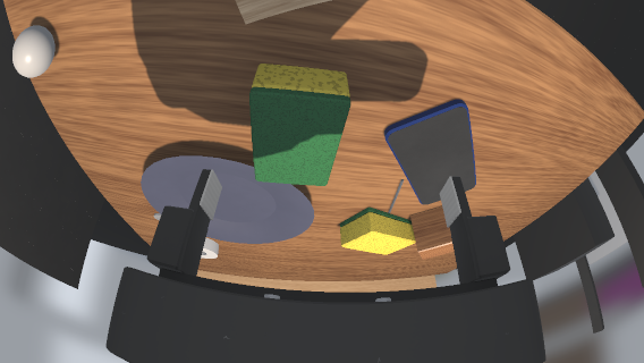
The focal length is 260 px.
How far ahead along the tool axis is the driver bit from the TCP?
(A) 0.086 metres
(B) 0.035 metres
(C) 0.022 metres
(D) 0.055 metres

A

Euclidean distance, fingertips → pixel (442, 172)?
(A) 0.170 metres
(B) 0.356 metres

A

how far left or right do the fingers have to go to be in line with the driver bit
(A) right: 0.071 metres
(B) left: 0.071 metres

A

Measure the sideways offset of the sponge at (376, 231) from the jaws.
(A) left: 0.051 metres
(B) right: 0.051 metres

B

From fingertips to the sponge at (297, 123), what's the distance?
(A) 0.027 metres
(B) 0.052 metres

B

